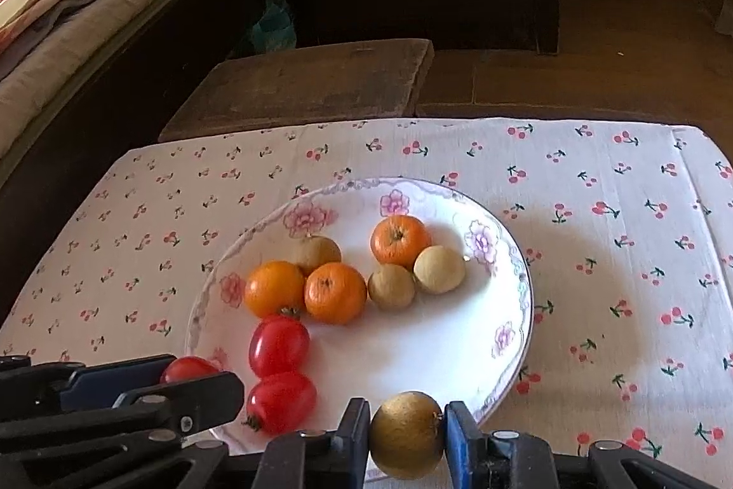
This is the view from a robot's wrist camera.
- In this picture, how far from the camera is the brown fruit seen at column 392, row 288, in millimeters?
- approximately 252 mm
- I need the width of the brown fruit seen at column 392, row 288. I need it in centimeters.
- approximately 2.5 cm
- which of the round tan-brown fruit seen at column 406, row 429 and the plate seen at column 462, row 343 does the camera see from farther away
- the plate
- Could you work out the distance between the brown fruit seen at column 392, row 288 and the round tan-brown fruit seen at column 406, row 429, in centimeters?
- approximately 12.6 cm
